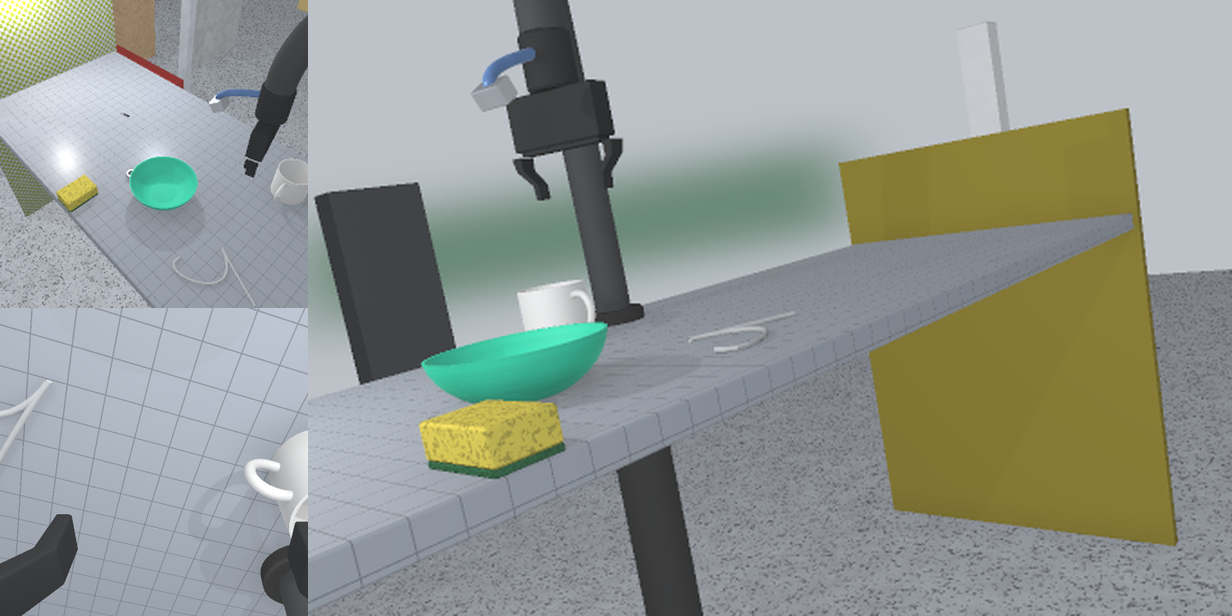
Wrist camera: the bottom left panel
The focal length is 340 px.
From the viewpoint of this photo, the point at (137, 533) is forty centimetres away.
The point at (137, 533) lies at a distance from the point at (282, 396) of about twenty-two centimetres.
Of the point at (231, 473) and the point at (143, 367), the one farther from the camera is the point at (231, 473).
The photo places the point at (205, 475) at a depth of thirty-five centimetres.
